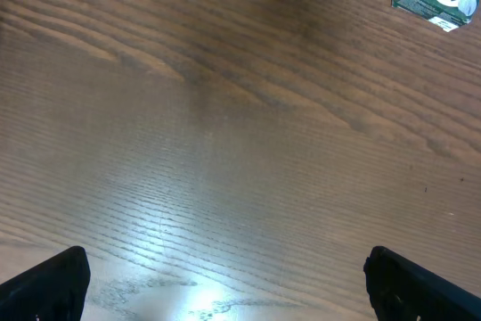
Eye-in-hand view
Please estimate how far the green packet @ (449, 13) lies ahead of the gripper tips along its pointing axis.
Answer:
0.21 metres
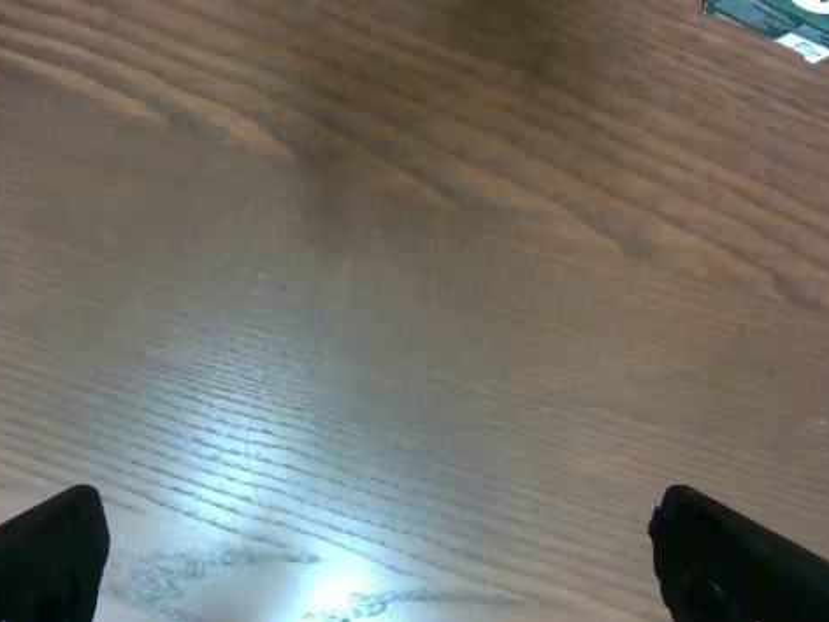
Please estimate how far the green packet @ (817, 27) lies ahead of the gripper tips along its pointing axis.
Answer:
0.21 metres
